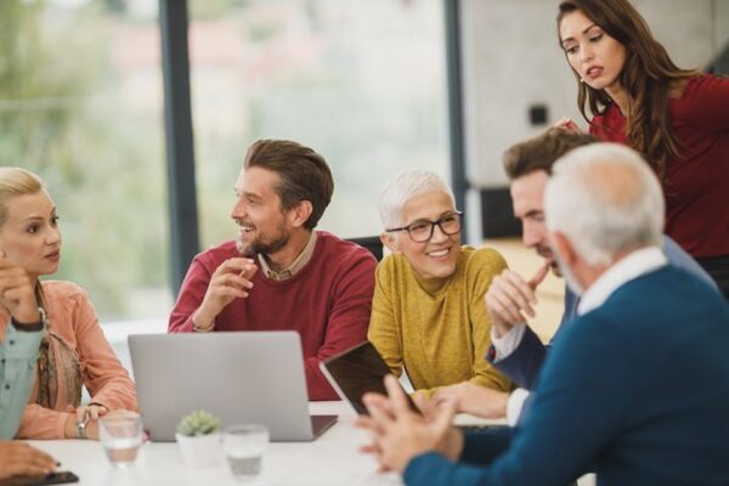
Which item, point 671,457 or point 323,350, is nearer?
point 671,457

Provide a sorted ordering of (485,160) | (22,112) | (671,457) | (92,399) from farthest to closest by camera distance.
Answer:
1. (485,160)
2. (22,112)
3. (92,399)
4. (671,457)

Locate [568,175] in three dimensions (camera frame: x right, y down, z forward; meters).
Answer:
(0.30, -0.10, 1.70)

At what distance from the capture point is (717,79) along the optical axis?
117 inches

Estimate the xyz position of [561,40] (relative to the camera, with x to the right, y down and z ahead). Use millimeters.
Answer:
(532, -545, 3086)

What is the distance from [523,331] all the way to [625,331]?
2.17ft

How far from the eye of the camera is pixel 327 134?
18.9 feet

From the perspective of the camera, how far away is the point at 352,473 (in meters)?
2.00

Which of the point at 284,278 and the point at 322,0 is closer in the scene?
the point at 284,278

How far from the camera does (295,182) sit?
10.0 feet

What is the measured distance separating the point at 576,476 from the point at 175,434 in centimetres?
85

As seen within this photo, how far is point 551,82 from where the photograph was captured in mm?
5953

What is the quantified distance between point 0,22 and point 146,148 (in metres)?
0.84

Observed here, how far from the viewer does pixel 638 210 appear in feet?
5.49

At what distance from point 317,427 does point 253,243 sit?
83 centimetres

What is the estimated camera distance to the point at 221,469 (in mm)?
2057

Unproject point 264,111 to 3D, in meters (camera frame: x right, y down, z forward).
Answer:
(-0.49, -0.64, 5.59)

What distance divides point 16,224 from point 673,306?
1.57 m

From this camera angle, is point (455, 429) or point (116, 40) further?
point (116, 40)

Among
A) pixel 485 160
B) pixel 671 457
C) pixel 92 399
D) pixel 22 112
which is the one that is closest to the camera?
pixel 671 457

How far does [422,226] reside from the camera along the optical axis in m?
2.69

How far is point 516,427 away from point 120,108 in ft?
11.8

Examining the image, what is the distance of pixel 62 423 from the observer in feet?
7.80
